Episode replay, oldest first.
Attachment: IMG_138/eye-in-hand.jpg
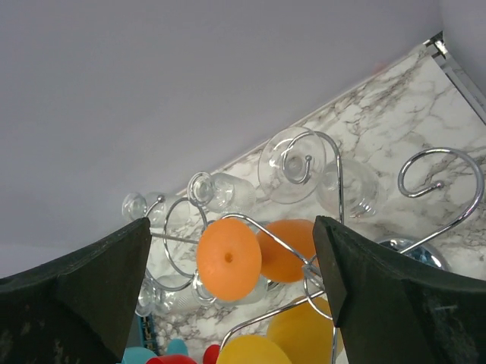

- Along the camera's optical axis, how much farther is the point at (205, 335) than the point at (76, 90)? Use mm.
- Depth difference is 193 mm.
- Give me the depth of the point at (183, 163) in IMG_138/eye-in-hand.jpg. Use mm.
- About 739 mm.
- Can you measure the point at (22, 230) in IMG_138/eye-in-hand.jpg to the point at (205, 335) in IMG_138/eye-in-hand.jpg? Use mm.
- roughly 603 mm
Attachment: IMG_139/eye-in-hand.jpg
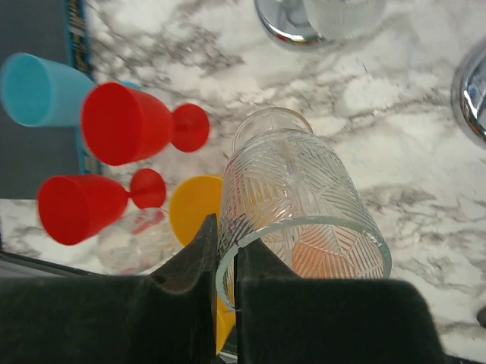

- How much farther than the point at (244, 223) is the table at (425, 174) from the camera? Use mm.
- Estimated 257 mm.
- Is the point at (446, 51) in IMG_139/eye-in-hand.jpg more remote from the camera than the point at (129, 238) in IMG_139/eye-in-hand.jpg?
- no
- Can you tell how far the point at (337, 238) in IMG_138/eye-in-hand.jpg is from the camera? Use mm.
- Depth: 112 mm.
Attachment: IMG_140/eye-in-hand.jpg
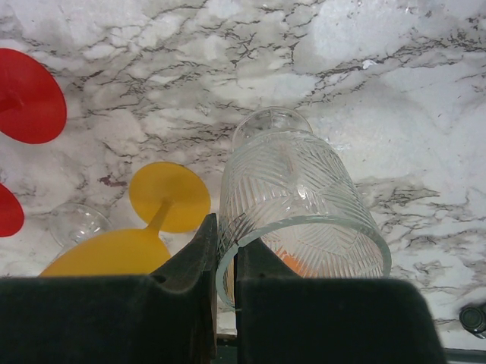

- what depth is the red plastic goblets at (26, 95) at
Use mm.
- The depth is 230 mm.
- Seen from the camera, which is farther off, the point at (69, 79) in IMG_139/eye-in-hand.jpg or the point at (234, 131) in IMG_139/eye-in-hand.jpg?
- The point at (234, 131) in IMG_139/eye-in-hand.jpg is the farther one.
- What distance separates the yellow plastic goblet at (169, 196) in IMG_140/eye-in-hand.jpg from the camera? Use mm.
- Maybe 269 mm.
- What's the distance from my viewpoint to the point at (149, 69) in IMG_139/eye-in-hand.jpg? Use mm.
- 469 mm, roughly.
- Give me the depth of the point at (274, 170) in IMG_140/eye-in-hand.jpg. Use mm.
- The point at (274, 170) in IMG_140/eye-in-hand.jpg sits about 126 mm away.
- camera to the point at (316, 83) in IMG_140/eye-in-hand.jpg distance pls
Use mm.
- 216 mm.
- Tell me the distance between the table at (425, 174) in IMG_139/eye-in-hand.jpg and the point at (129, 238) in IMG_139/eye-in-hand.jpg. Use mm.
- Somewhere around 407 mm.
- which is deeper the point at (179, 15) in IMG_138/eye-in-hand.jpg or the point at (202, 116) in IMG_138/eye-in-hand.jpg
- The point at (202, 116) in IMG_138/eye-in-hand.jpg.
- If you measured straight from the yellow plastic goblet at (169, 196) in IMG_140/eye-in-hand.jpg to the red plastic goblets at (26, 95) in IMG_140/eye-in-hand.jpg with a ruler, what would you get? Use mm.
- Somewhere around 136 mm.
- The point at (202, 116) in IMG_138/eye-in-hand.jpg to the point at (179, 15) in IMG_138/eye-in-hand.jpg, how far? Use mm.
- Looks like 220 mm.
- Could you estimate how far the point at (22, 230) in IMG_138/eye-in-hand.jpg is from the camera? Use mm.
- Looks like 834 mm.
